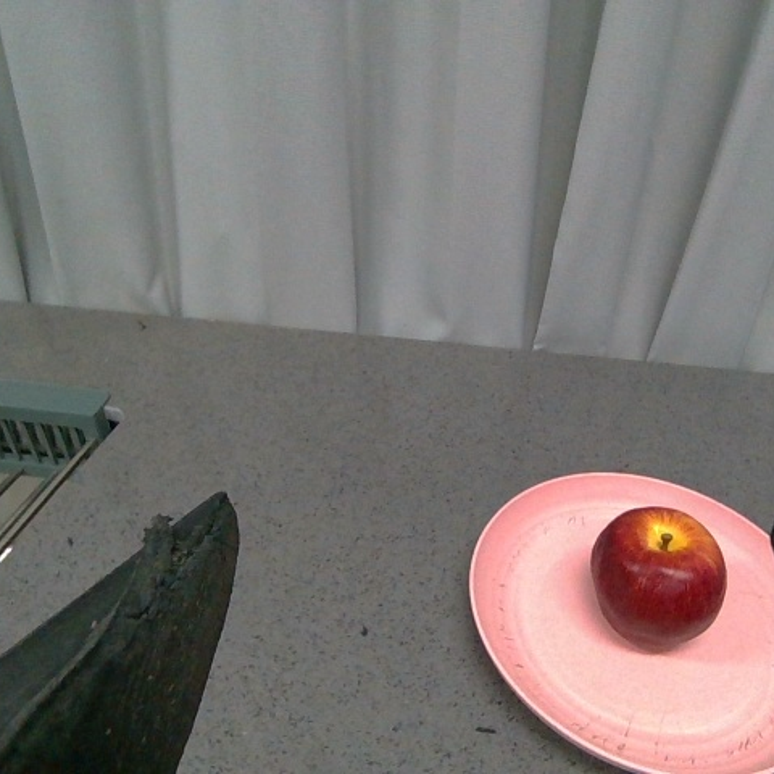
Approach-axis distance from fingertips to the plate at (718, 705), please.
152 mm.
What is the forward (approach-axis) distance from the jaw tips to the apple?
191 mm.
How far to the side of the end effector does the plate lie?
152 mm to the right.
